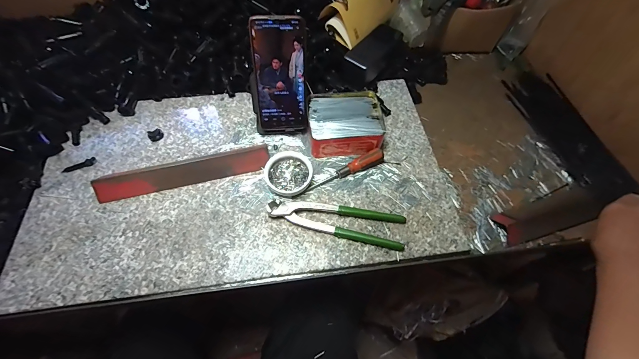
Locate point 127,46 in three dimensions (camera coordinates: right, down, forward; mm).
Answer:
(-364, -251, 542)

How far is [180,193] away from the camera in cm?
44.9

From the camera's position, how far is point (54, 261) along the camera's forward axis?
39.7 cm

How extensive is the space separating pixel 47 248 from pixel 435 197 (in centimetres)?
57.6

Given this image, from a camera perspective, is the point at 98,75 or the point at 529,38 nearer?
the point at 98,75

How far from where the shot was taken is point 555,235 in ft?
1.468

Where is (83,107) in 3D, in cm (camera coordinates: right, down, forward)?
(-42.8, -13.1, 51.9)

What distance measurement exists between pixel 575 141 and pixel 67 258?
84.4 centimetres

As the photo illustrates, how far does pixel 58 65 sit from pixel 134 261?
0.396m

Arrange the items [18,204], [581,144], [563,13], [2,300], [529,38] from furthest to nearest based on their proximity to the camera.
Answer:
[529,38], [563,13], [581,144], [18,204], [2,300]

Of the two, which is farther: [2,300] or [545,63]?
[545,63]

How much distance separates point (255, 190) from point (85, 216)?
0.256 m

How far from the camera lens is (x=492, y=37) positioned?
0.651 meters

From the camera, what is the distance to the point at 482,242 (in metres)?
0.439

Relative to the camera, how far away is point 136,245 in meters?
0.407

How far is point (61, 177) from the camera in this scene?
1.531 ft

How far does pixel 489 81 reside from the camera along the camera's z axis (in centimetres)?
62.7

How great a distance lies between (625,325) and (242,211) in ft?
1.504

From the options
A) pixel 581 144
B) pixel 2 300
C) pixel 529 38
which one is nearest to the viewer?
pixel 2 300

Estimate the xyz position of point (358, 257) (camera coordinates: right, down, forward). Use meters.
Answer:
(0.055, 0.109, 0.401)

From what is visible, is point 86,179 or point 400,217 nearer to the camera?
point 400,217

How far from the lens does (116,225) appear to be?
0.422 meters

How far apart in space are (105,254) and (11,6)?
0.826 metres
